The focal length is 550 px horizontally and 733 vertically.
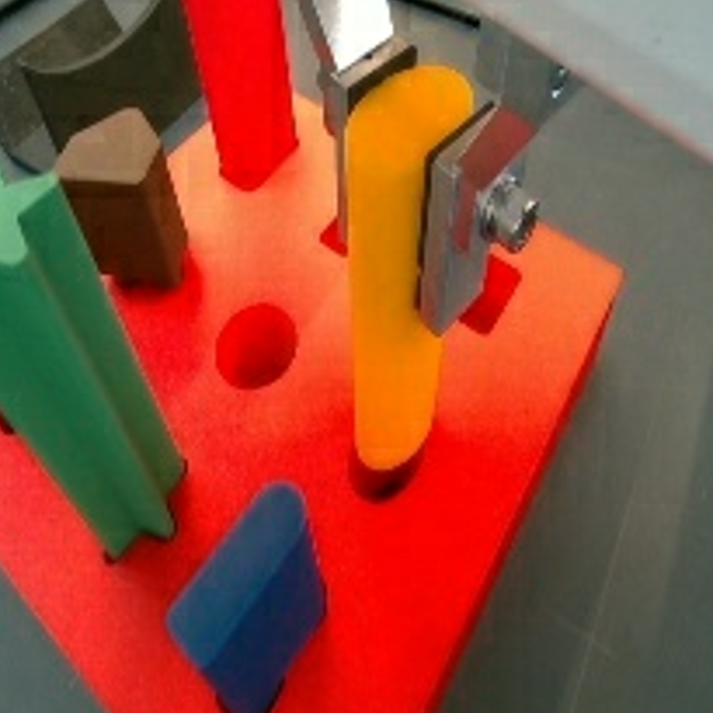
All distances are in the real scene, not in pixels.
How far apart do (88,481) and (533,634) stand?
173 mm

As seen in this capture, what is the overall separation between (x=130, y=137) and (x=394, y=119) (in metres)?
0.148

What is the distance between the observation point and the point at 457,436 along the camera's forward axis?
0.210 metres

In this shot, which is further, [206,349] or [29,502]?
[206,349]

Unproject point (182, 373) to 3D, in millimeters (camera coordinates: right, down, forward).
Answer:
(-73, 6, 230)

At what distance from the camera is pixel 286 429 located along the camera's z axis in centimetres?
21.5

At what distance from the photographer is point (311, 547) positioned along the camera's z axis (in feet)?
0.489

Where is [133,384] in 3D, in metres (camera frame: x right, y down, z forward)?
(-0.069, 0.007, 0.171)

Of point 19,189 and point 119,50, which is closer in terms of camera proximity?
point 19,189

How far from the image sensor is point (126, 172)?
0.215m

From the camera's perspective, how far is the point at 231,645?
130 mm

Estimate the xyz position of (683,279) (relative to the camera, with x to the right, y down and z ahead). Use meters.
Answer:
(0.189, -0.033, 0.308)

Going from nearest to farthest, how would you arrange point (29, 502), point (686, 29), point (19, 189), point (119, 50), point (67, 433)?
1. point (686, 29)
2. point (19, 189)
3. point (67, 433)
4. point (29, 502)
5. point (119, 50)

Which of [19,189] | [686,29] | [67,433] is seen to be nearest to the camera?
[686,29]

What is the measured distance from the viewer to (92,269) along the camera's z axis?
0.146 meters

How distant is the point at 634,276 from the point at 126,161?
270 millimetres

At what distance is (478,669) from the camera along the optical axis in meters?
0.214

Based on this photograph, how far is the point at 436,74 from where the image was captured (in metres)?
0.131

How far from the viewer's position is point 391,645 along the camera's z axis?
174 millimetres

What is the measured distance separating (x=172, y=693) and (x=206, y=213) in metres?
0.174

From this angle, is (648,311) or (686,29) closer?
(686,29)

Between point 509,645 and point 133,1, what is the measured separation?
0.520 m

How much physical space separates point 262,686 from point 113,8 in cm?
50.6
